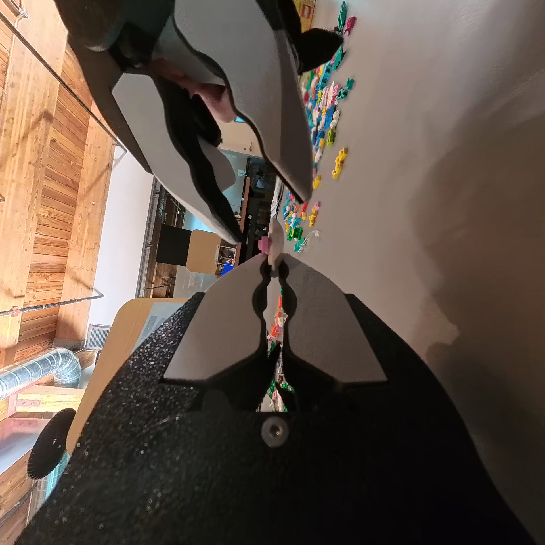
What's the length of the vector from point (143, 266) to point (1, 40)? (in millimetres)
2789 mm
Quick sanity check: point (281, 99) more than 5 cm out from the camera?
Yes
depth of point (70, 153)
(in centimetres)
333.3 cm
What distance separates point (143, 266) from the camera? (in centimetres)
386.5 cm
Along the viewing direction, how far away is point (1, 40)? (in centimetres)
229.7 cm
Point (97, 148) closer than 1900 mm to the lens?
No
